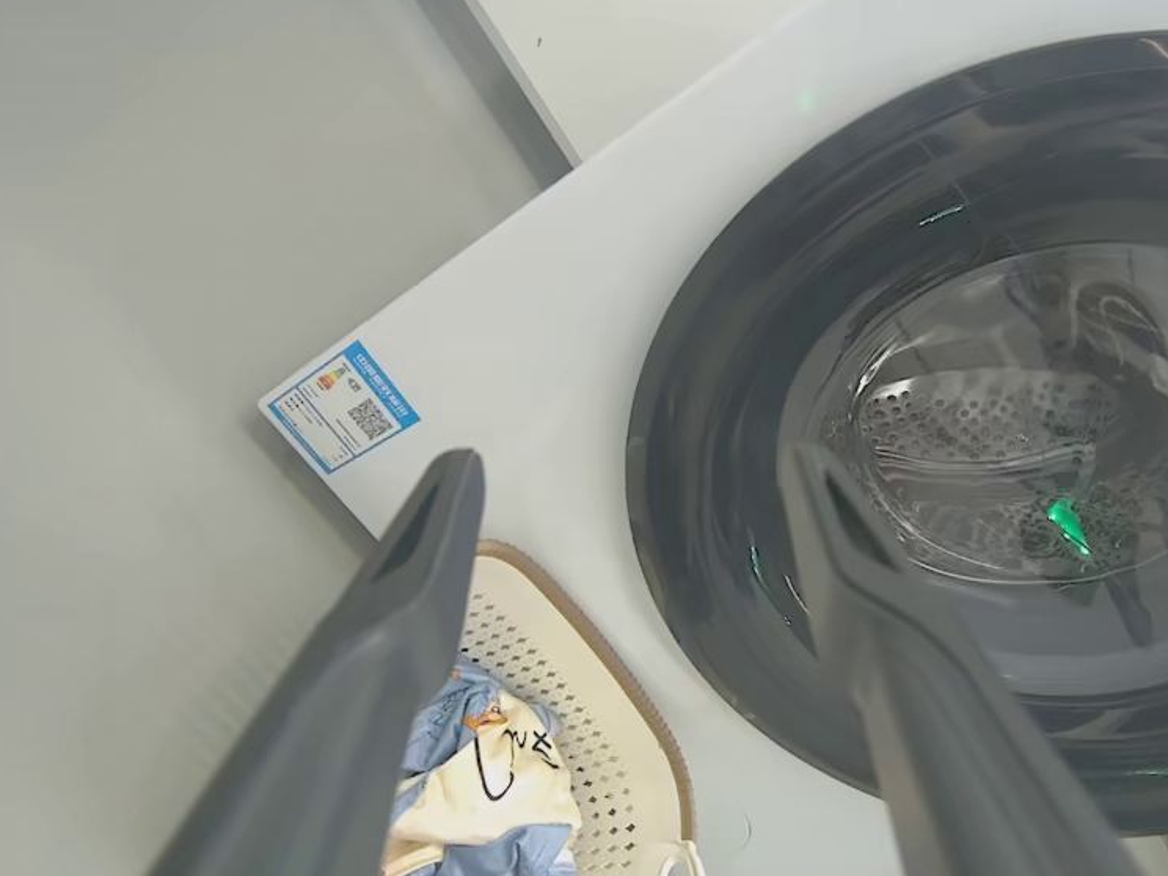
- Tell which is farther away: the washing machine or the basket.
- The basket
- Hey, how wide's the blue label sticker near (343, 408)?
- Approx. 2.5 inches
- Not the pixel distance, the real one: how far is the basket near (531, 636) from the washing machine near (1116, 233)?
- Approx. 17.1 inches
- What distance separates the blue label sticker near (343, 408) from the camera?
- Approx. 20.3 inches
